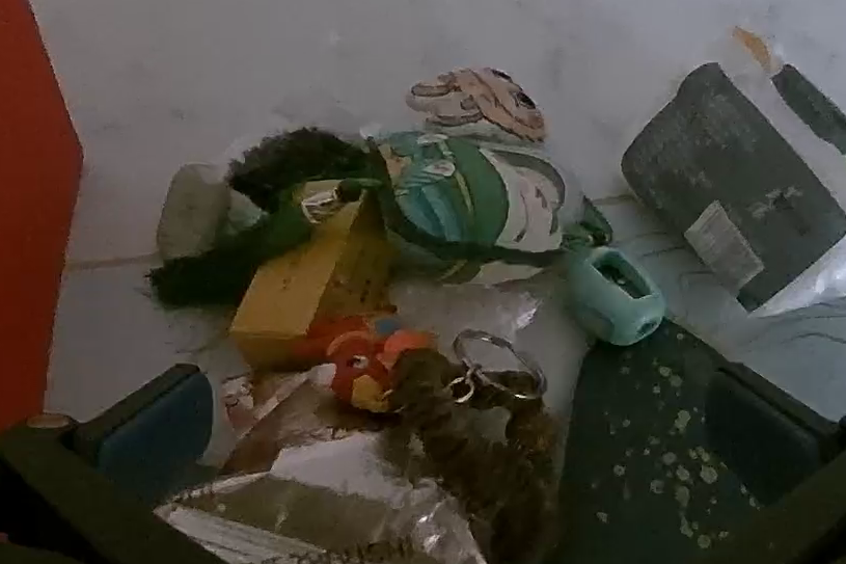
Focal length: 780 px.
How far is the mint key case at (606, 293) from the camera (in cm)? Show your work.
True size ≈ 3.0 cm
Edges: (577, 322), (636, 264)
Apparent size = √((636 − 577)² + (322 − 264)²) = 83 px
Distance = focal length × true size / apparent size = 780 × 3.0 / 83 = 28.2 cm
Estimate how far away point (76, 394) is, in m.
0.242
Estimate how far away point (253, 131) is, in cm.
34.2
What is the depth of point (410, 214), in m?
0.215
